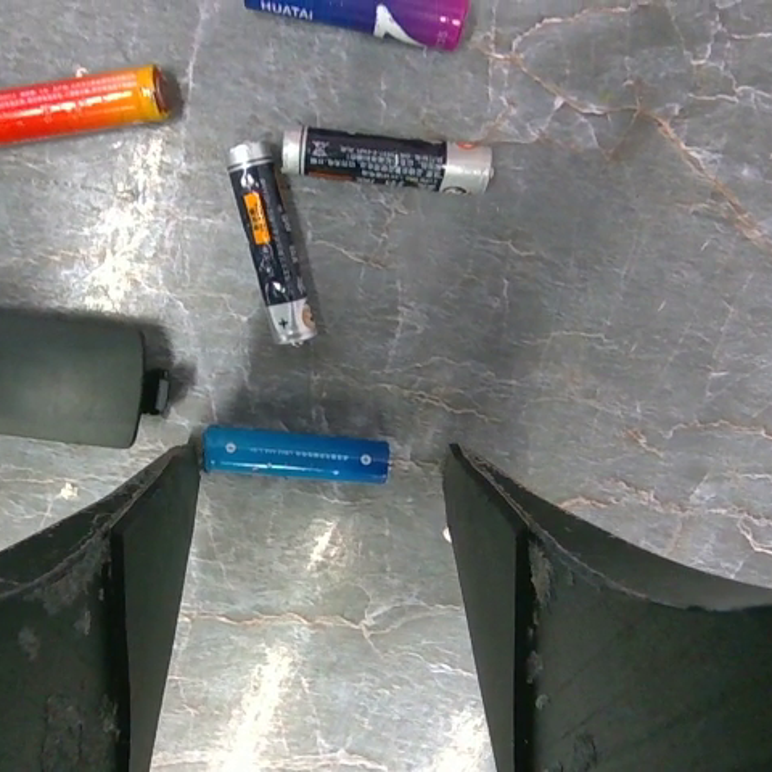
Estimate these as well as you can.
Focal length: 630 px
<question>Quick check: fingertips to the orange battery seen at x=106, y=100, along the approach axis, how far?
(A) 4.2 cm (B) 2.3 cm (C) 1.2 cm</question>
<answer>(A) 4.2 cm</answer>
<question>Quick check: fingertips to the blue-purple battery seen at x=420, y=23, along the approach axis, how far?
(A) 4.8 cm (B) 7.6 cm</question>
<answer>(A) 4.8 cm</answer>
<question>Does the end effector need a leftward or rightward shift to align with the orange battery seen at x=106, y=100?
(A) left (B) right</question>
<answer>(A) left</answer>
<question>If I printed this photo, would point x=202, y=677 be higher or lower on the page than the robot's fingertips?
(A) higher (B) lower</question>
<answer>(B) lower</answer>
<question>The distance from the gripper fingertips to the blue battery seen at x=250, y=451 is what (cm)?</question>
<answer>1.7 cm</answer>
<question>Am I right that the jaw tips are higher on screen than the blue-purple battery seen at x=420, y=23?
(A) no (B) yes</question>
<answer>(A) no</answer>
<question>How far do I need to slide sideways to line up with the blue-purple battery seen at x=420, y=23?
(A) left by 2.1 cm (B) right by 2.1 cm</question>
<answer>(B) right by 2.1 cm</answer>
